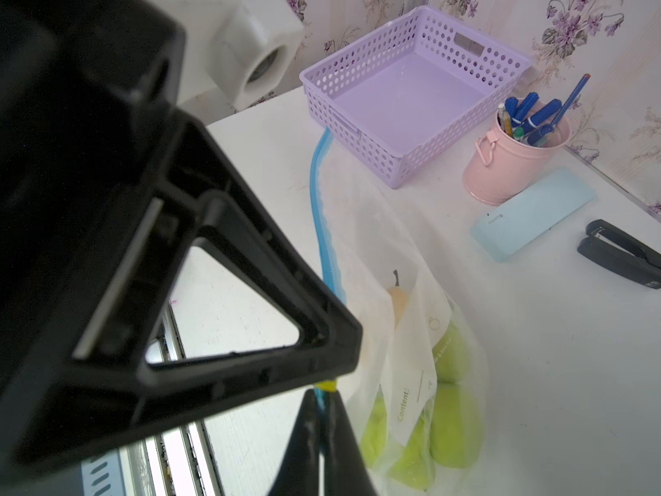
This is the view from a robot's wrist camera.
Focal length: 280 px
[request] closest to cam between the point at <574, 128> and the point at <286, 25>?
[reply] point at <286, 25>
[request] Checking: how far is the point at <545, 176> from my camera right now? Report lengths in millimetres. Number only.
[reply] 492
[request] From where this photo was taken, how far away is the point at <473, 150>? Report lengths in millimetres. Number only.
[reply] 521
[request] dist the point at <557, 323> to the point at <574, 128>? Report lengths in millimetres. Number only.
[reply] 375
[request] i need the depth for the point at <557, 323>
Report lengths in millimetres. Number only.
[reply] 384
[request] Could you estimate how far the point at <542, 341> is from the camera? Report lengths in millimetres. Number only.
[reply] 374
